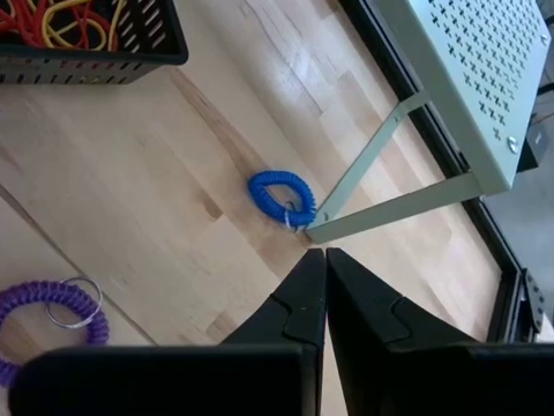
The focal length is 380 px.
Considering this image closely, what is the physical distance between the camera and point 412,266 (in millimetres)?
369

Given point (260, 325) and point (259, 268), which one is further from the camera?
point (259, 268)

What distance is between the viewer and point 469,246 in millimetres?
449

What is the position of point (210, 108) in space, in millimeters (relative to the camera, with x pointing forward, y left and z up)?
(266, 46, 70)

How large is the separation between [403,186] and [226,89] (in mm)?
213

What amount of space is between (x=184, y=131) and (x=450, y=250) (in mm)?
327

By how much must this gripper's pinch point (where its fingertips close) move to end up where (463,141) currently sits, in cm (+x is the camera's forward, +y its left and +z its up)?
(6.8, -7.4, 5.0)

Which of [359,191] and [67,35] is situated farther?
[359,191]

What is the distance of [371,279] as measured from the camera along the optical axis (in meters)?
0.083

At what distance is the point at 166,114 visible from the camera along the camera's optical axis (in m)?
0.245

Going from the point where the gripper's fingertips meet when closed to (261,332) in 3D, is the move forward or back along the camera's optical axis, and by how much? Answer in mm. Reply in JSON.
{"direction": "back", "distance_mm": 47}

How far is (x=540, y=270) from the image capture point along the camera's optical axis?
282.4cm

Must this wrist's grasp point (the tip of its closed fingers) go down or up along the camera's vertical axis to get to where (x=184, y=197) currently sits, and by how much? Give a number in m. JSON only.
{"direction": "up", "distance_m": 0.024}

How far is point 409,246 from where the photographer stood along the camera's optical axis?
0.373 metres

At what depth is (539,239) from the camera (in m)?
2.955

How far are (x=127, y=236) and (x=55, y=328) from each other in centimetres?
5.6

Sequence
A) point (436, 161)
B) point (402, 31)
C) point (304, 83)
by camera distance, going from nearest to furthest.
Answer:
point (402, 31) < point (304, 83) < point (436, 161)

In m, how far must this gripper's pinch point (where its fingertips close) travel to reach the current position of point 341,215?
0.217

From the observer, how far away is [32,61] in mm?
169

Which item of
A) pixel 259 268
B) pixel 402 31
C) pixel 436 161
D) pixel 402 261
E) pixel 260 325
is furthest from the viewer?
pixel 436 161

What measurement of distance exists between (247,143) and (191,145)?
0.045m

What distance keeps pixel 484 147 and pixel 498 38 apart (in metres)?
0.095

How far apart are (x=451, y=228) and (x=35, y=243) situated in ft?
1.330

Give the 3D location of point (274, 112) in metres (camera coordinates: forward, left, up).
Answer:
(0.303, 0.002, 0.077)

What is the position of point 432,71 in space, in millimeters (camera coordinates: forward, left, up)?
(165, -70, 62)

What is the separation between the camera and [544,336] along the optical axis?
0.486m
